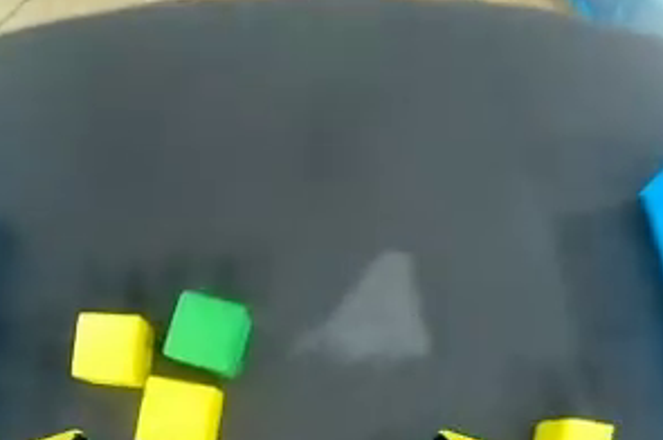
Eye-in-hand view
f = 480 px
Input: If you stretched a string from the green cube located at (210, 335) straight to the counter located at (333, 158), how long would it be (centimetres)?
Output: Approximately 12.4 centimetres.
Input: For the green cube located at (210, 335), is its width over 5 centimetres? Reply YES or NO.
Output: NO
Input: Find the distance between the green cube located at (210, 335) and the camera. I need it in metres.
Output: The depth is 0.200 metres.
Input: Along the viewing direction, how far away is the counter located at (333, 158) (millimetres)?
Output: I'd estimate 259 millimetres.
